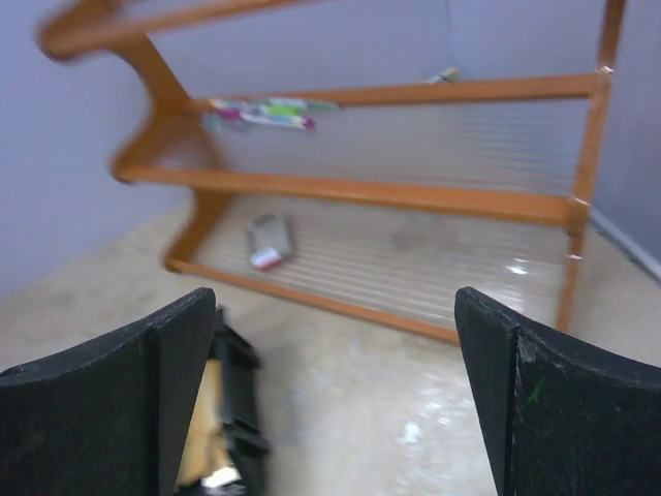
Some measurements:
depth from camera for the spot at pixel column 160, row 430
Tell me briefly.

Somewhere near 10.4 centimeters.

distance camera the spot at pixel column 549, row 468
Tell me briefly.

8.5 centimeters.

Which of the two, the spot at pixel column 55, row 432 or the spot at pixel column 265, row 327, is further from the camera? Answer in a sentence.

The spot at pixel column 265, row 327 is deeper.

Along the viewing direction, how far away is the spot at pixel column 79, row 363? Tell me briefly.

Close to 8.1 centimeters.

